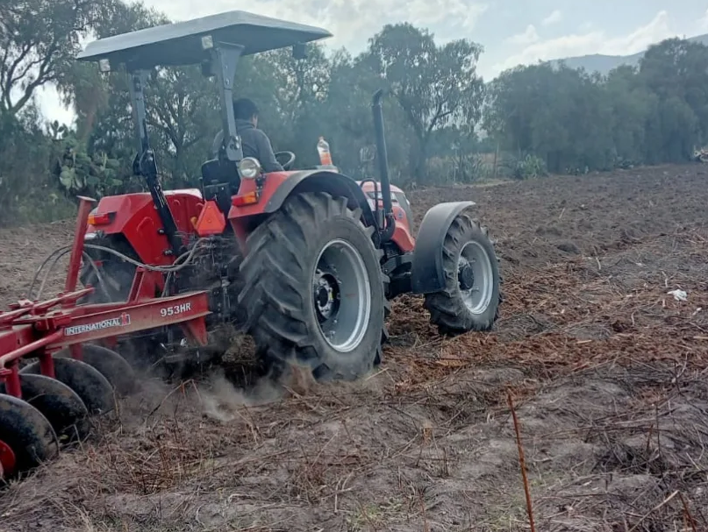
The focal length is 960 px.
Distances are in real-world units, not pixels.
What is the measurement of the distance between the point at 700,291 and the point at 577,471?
516cm

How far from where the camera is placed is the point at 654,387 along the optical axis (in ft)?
17.0

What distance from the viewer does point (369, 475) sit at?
13.0 ft

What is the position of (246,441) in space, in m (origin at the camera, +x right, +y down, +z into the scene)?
(-0.53, 0.87, 4.75)

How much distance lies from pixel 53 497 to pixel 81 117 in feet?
70.5

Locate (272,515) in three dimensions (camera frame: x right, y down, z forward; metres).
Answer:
(-0.31, 0.94, 3.60)

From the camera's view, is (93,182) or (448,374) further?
(93,182)

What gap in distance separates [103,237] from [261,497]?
2644 millimetres

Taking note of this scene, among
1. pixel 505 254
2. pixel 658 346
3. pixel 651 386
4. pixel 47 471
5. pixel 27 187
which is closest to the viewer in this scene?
pixel 47 471

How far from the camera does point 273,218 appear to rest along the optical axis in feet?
18.4

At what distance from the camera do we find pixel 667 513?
3304 mm

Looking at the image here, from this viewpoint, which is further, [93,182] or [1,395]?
[93,182]

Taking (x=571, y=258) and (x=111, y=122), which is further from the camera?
(x=111, y=122)

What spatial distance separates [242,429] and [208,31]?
222 centimetres

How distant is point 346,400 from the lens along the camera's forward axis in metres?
5.33

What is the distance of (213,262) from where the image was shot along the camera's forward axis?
5.76 m

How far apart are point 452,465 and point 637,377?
70.4 inches

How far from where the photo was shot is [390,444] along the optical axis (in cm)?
447

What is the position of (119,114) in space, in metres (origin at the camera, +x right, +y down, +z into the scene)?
(-6.32, -4.09, 25.77)

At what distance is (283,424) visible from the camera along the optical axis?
496cm

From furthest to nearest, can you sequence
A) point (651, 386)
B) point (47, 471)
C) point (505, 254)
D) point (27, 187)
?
point (27, 187), point (505, 254), point (651, 386), point (47, 471)

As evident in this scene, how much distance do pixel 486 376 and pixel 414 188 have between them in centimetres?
2663

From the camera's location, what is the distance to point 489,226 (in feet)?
53.6
